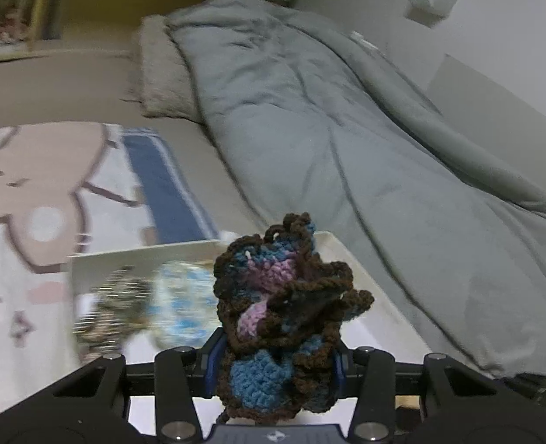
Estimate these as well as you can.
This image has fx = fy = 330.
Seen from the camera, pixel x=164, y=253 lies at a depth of 30.2 centimetres.
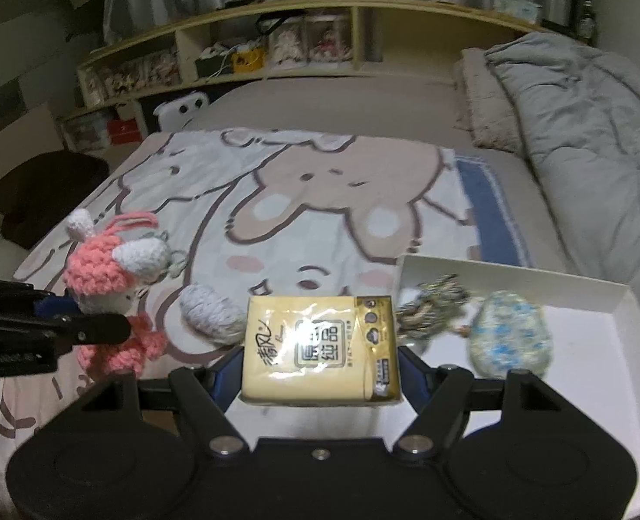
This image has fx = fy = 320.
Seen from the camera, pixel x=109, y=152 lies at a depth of 137.3 centimetres.
